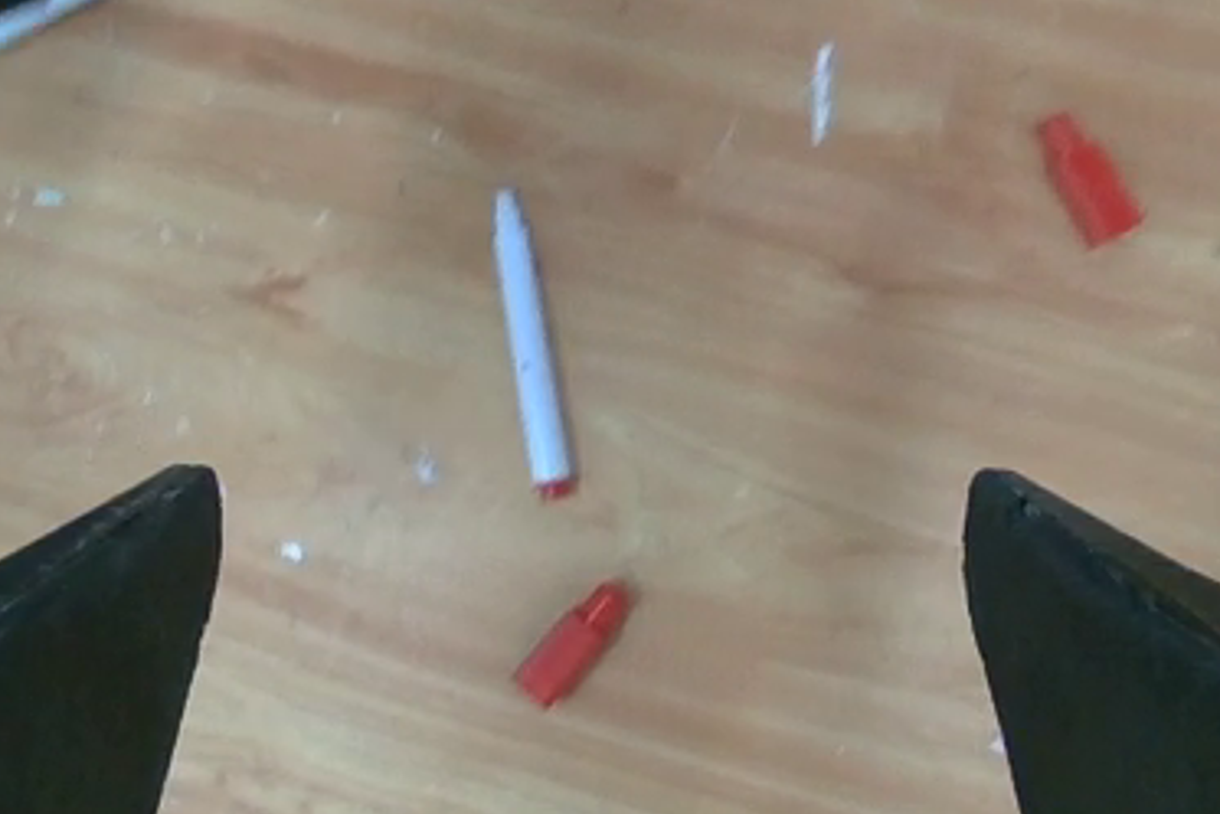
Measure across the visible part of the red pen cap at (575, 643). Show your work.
Actual size ≈ 3.6 cm
Endpoints: (530, 697), (624, 587)
Apparent size = √((624 − 530)² + (697 − 587)²) = 145 px
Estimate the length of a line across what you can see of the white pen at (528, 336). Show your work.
Actual size ≈ 8.2 cm
Endpoints: (504, 190), (555, 497)
Apparent size = √((555 − 504)² + (497 − 190)²) = 311 px
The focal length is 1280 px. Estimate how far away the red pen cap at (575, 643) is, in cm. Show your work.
Depth = focal length × actual size / apparent size = 1280 × 3.6 / 145 = 31.8 cm
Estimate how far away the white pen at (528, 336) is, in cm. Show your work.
Depth = focal length × actual size / apparent size = 1280 × 8.2 / 311 = 33.7 cm
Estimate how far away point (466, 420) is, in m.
0.340
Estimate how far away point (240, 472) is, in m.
0.347
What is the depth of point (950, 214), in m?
0.328
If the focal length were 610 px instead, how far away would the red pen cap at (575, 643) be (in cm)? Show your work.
Depth = focal length × actual size / apparent size = 610 × 3.6 / 145 = 15.1 cm
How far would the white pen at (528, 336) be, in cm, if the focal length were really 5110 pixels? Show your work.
Depth = focal length × actual size / apparent size = 5110 × 8.2 / 311 = 134.7 cm
